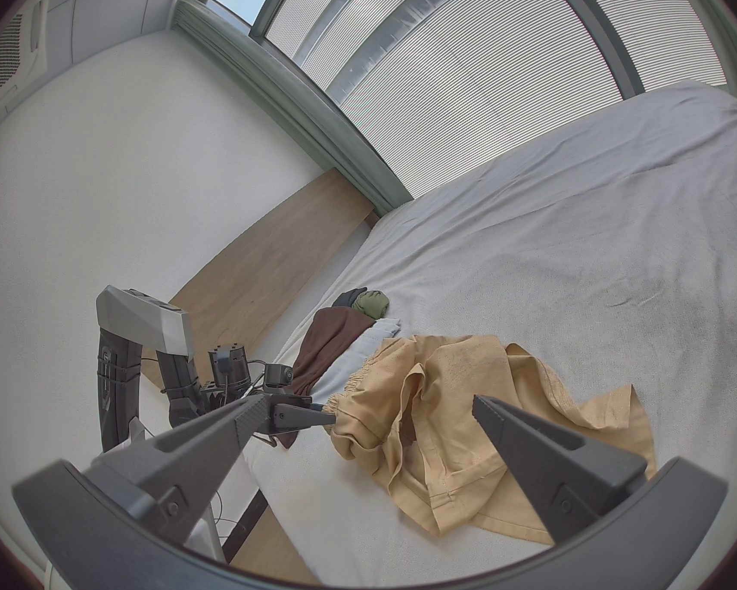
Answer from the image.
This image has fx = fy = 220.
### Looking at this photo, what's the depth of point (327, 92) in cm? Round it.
Approx. 107 cm.

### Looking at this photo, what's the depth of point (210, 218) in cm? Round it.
Approx. 89 cm.

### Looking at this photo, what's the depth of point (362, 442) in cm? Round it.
Approx. 25 cm.

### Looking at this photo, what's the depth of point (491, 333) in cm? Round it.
Approx. 32 cm.

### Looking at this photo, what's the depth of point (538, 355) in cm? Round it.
Approx. 24 cm.

